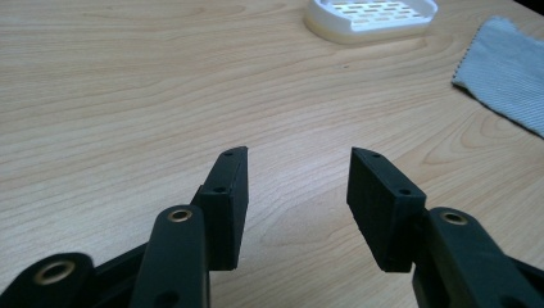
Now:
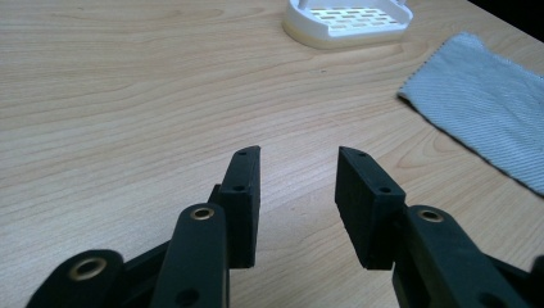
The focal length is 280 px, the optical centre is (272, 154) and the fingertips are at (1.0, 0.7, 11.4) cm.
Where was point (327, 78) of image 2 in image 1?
[350, 74]
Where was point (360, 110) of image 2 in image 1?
[384, 105]
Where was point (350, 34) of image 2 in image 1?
[373, 28]
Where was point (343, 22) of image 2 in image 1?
[365, 16]
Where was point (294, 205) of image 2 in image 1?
[321, 200]
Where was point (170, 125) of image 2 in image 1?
[197, 120]
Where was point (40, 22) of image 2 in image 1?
[73, 22]
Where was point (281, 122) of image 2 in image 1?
[306, 118]
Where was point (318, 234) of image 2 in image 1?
[346, 228]
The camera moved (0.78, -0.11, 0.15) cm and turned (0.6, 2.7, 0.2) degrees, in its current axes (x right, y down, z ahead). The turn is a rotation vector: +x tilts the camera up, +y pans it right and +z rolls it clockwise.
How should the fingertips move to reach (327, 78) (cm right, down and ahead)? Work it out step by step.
Match in image 1: (350, 74)
Lens distortion: small
With the camera's turn undone = (350, 74) rotated by (-0.6, -2.7, -0.2) degrees = (335, 78)
Disparity in x = 335 - 327 = 8 px, too small to triangulate
Depth ≈ 24.5 cm
Right of the camera = (x - centre x) * depth / focal length = (327 - 272) * 24.5 / 280 = 4.8 cm
Down from the camera = (y - centre y) * depth / focal length = (78 - 154) * 24.5 / 280 = -6.7 cm
From the fingertips = (right, down, depth) - fingertips = (4.8, -6.7, 24.5) - (1.0, 0.7, 11.4) = (3.8, -7.4, 13.1) cm
Would the fingertips close on that exact spot? no
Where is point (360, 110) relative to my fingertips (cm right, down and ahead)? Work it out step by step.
Match in image 1: (384, 105)
Lens distortion: small
With the camera's turn undone = (384, 105) rotated by (-0.6, -2.7, -0.2) degrees = (369, 108)
Disparity in x = 369 - 360 = 9 px, too small to triangulate
Depth ≈ 22.8 cm
Right of the camera = (x - centre x) * depth / focal length = (360 - 272) * 22.8 / 280 = 7.2 cm
Down from the camera = (y - centre y) * depth / focal length = (110 - 154) * 22.8 / 280 = -3.6 cm
From the fingertips = (right, down, depth) - fingertips = (7.2, -3.6, 22.8) - (1.0, 0.7, 11.4) = (6.2, -4.3, 11.4) cm
Would the fingertips close on that exact spot? no
